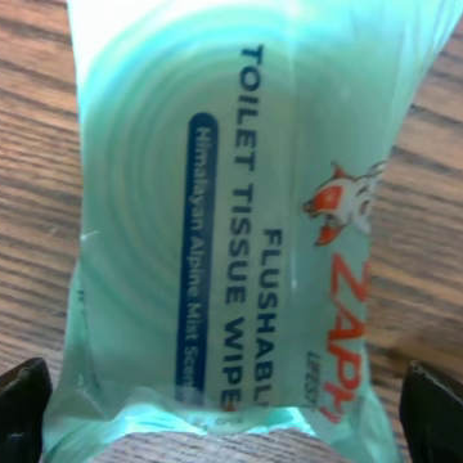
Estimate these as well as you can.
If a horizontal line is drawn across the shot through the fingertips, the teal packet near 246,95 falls above it.
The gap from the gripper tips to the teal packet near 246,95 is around 6 cm.
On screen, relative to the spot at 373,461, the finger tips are higher.
